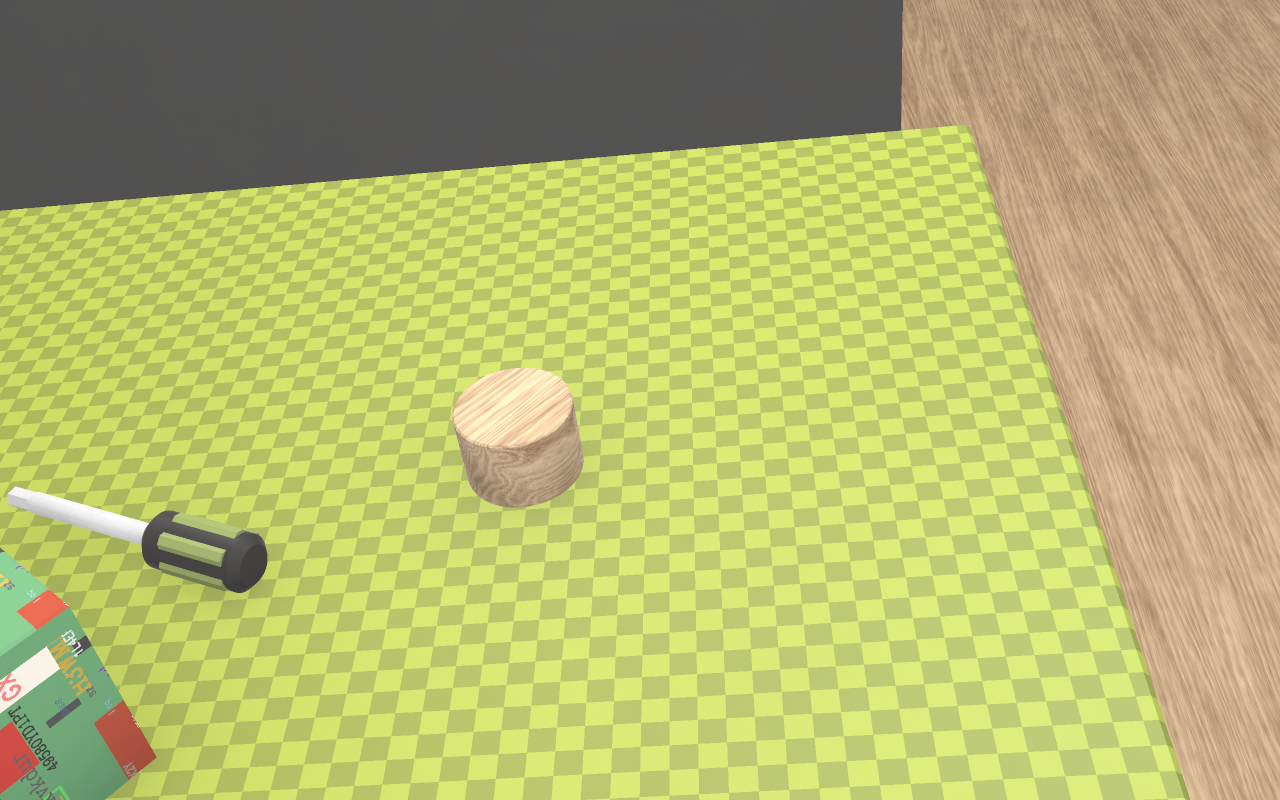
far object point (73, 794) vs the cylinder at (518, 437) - The cylinder at (518, 437).
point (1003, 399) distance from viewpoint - 48 centimetres.
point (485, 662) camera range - 42 centimetres.
